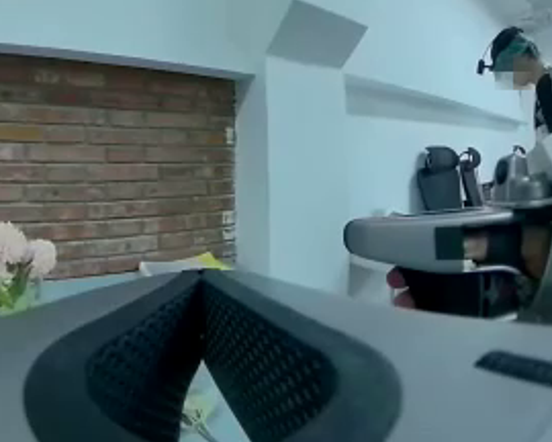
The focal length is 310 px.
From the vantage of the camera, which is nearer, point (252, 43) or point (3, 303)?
point (3, 303)

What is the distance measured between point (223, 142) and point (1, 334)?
1.085 m

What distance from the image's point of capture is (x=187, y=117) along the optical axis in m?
0.979

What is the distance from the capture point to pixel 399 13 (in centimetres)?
155.8

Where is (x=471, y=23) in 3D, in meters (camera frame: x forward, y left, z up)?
(2.487, -2.021, 1.709)

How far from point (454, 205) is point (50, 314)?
2471mm

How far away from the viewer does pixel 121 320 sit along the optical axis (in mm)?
79

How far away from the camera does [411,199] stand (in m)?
2.046

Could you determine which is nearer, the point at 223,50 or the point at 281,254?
the point at 223,50

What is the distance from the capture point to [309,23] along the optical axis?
895mm

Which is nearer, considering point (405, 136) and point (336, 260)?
point (336, 260)

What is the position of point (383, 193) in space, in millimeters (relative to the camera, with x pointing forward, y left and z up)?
(1817, -615, 138)

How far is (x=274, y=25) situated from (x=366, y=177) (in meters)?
1.035

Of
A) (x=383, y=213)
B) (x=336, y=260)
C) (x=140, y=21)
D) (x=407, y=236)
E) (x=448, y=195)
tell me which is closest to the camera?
(x=407, y=236)

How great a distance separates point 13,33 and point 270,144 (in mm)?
831

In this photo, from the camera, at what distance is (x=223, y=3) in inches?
33.35

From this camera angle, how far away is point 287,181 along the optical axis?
106.1cm

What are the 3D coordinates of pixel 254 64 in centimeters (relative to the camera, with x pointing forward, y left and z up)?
(95.8, 5.6, 52.3)

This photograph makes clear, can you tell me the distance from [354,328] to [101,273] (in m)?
0.988

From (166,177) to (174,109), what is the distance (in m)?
0.233

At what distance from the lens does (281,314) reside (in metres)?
0.090

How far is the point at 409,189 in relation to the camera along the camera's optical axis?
202.1 cm

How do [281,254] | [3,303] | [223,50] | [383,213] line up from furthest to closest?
[383,213] > [281,254] > [223,50] > [3,303]
